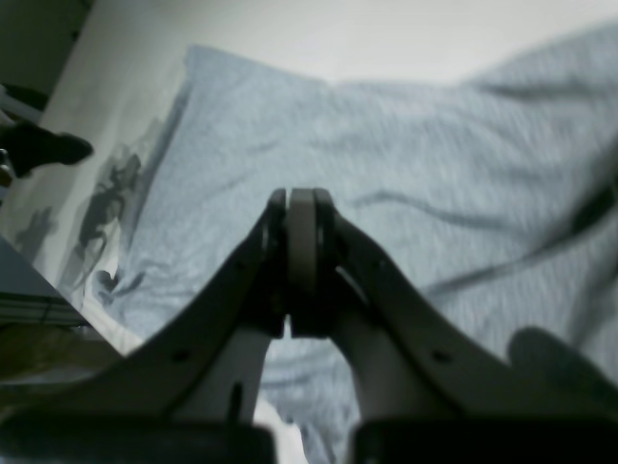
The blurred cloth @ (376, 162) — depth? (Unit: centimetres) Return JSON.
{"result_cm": 33.8}
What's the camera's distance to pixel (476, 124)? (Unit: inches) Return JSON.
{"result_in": 11.3}
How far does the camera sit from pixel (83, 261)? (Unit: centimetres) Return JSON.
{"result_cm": 58.4}
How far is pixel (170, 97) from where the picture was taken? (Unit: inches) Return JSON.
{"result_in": 23.1}
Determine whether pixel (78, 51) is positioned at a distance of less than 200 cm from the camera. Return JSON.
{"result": true}
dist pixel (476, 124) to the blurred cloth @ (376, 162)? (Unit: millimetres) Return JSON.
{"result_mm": 90}
